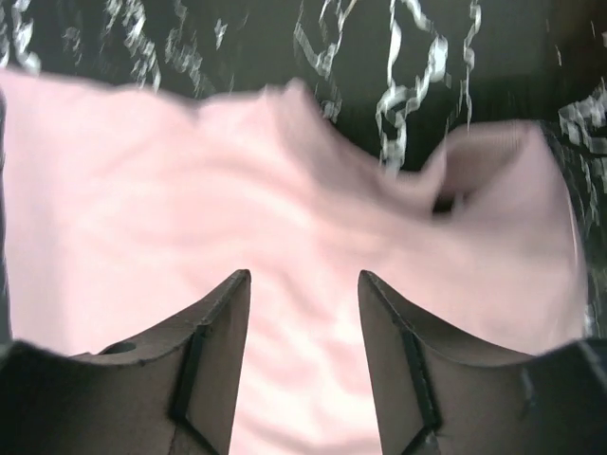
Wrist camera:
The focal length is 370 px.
Q: Quick one: depth of the point at x=147, y=366?
1. 6 cm
2. 4 cm
A: 1. 6 cm
Q: what depth is the point at x=559, y=384 at
1. 2 cm
2. 1 cm
3. 4 cm
A: 3. 4 cm
Q: Given the point at x=496, y=342 and the point at x=467, y=428, return the one closer to the camera.
1. the point at x=496, y=342
2. the point at x=467, y=428
A: 2. the point at x=467, y=428
Q: how far past the point at x=309, y=84 is the point at x=149, y=80, depth-wise
Roughly is fine.
A: 5 cm.
Q: What's the camera's distance to the point at x=503, y=165?
1. 45 cm
2. 22 cm
3. 93 cm
A: 2. 22 cm
